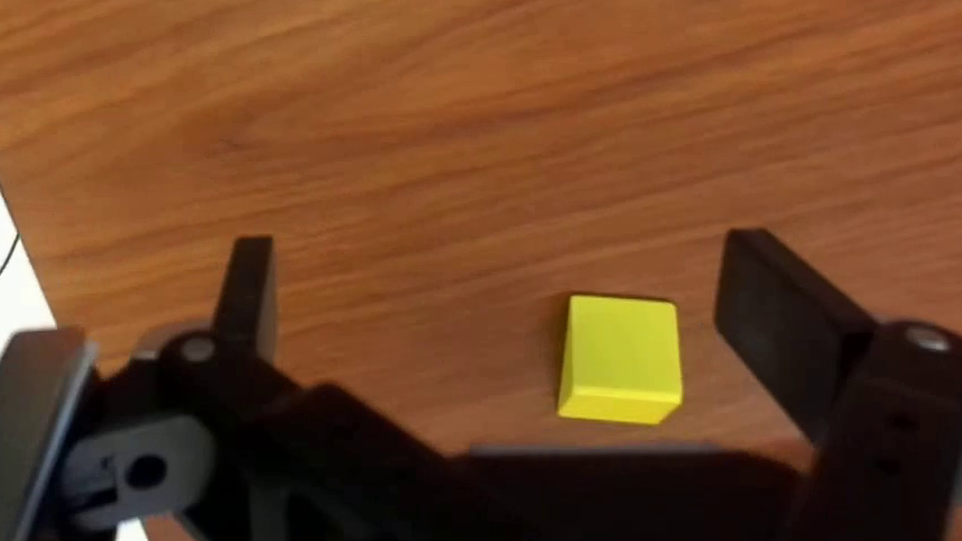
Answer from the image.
Question: How wide is the yellow block, so I know how far to open the claw? I need it in mm.
Answer: Roughly 34 mm.

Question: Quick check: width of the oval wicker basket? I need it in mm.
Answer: I can't find the oval wicker basket in this picture.

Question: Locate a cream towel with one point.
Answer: This image doesn't seem to have a cream towel in it.

